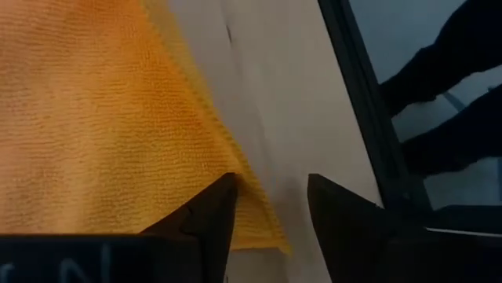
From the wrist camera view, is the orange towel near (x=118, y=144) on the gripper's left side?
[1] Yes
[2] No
1
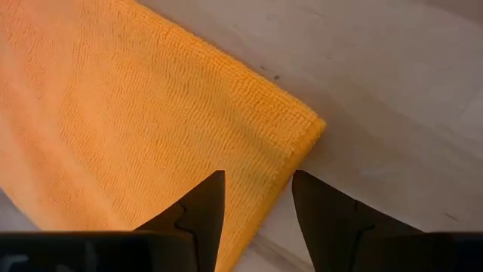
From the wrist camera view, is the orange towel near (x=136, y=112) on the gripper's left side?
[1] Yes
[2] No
1
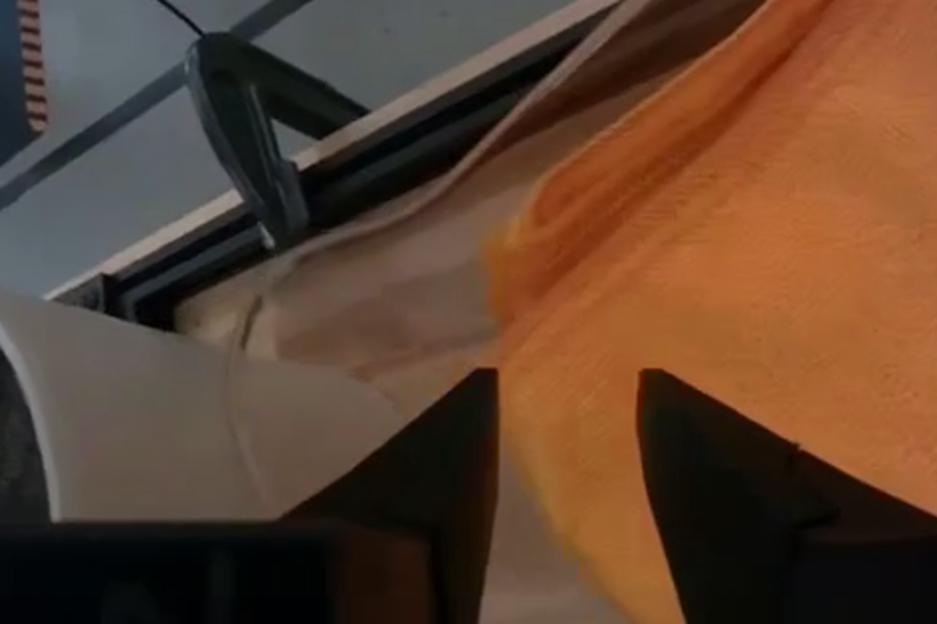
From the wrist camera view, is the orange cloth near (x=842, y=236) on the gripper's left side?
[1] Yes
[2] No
2
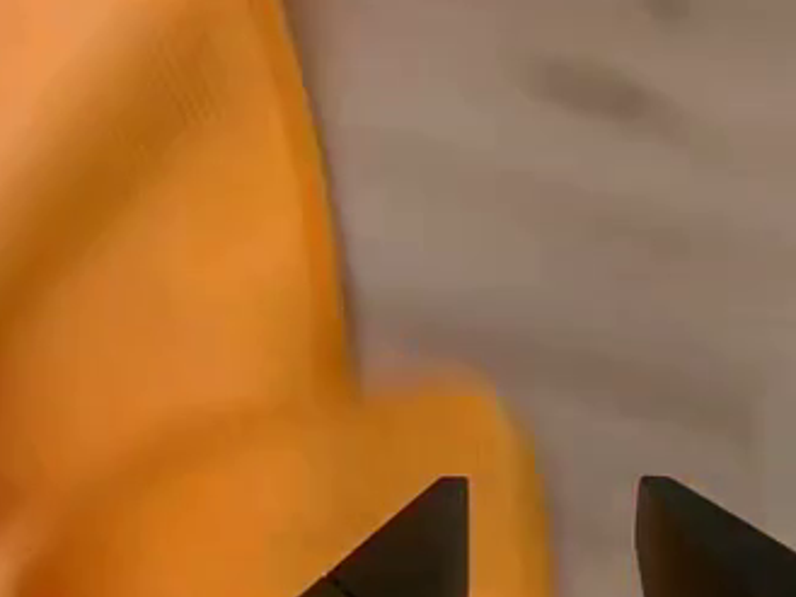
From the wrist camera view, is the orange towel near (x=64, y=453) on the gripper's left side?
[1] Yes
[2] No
1
